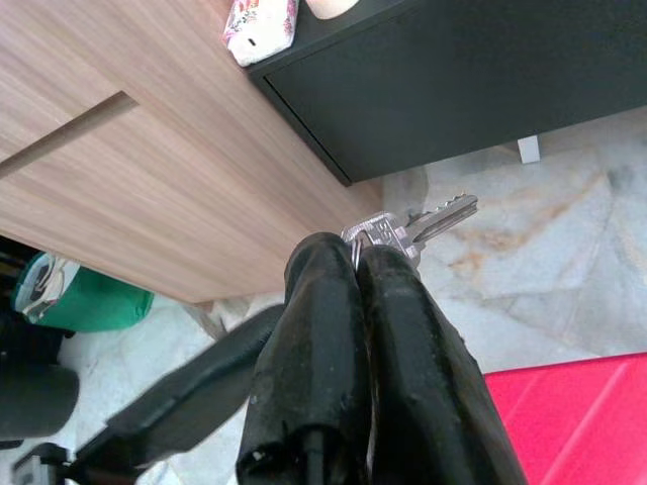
whats closer to the camera point x=431, y=193 or point x=550, y=365

point x=550, y=365

Seen from the camera, which is farther off, point x=601, y=403 or point x=553, y=201?

point x=553, y=201

Depth-wise, which is further back, point x=117, y=88 or point x=552, y=360?

point x=552, y=360

Estimate the distance from the camera to point x=68, y=45.

0.428 m

What is the Euclidean distance between point x=553, y=201 and point x=68, y=45?

0.886 m

How distant is point x=117, y=88 from point x=550, y=365?

0.541 m

